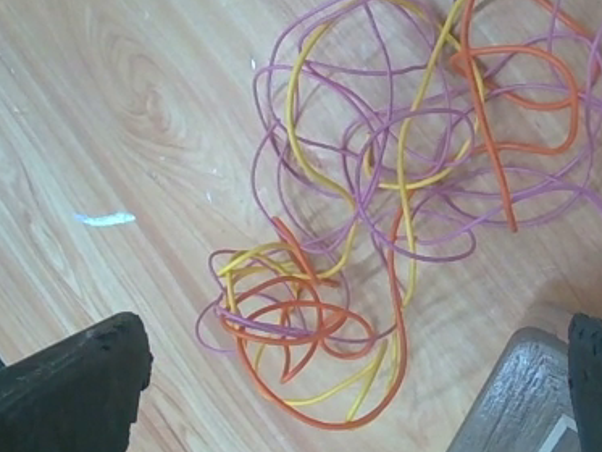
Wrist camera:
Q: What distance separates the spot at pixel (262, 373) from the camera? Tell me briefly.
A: About 28.0 cm from the camera.
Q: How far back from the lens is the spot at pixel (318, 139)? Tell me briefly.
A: Close to 24.2 cm.
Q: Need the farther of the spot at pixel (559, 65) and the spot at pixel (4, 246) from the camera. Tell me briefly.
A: The spot at pixel (4, 246), it's more distant.
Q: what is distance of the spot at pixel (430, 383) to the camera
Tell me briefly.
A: Roughly 24.2 cm from the viewpoint.
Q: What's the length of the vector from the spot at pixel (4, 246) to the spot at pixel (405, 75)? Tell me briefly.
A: Approximately 21.3 cm.
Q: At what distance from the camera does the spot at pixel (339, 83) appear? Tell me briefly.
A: Looks like 23.4 cm.
